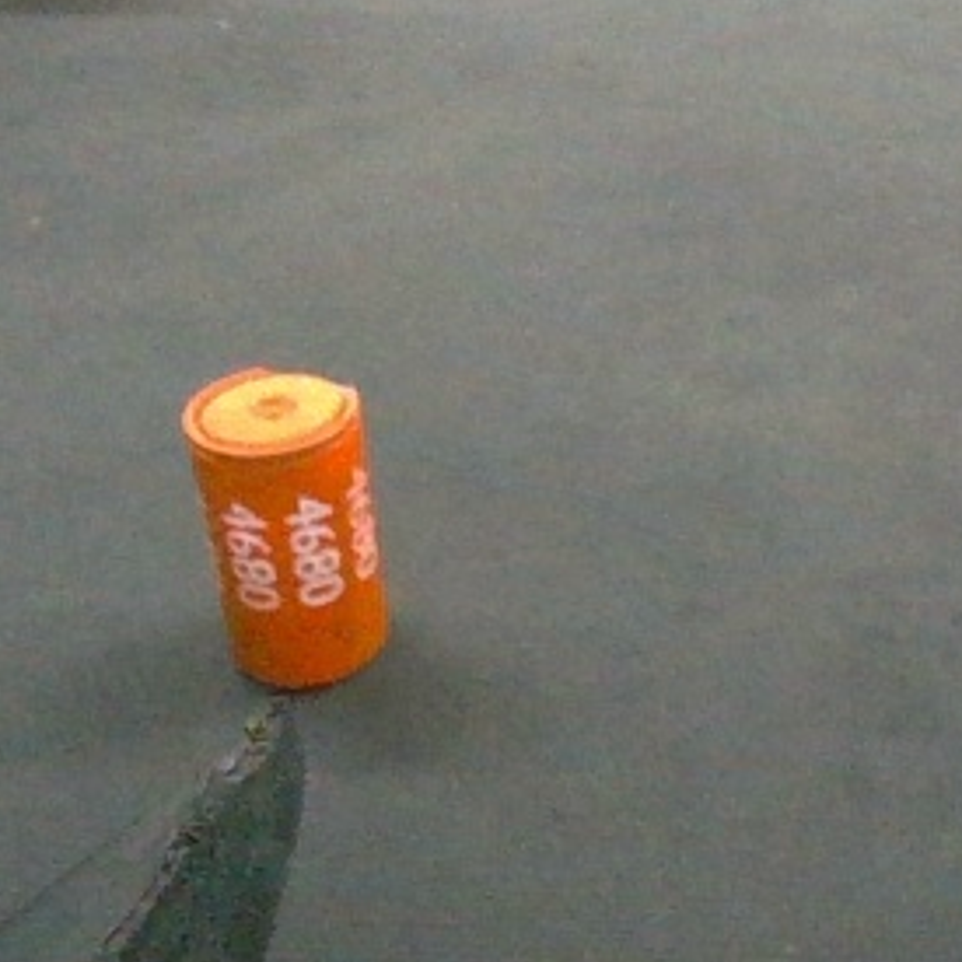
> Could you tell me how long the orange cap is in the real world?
0.089 m
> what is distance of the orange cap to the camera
0.364 m
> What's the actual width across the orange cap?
0.042 m
